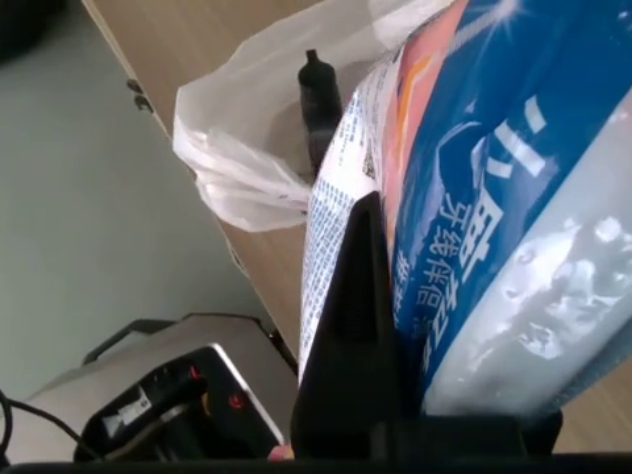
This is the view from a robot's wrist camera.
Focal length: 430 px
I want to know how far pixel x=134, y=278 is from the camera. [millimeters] roughly 1260 mm
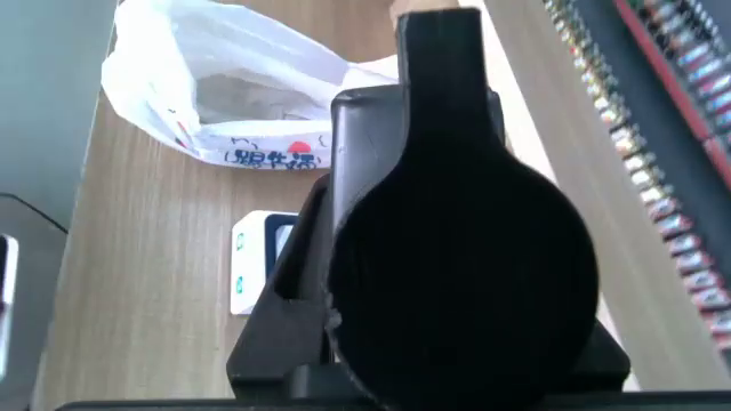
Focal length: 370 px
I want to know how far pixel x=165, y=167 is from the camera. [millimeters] roughly 389 mm
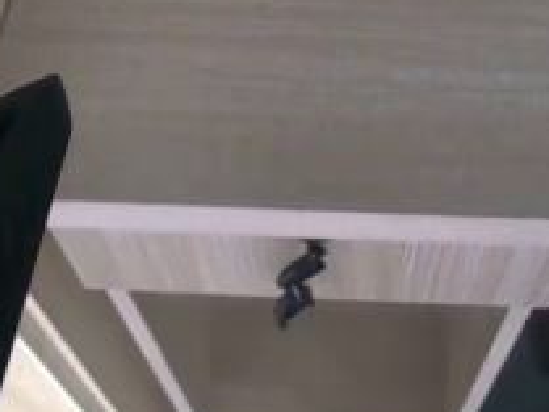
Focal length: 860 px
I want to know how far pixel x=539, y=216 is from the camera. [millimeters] roughly 388 mm
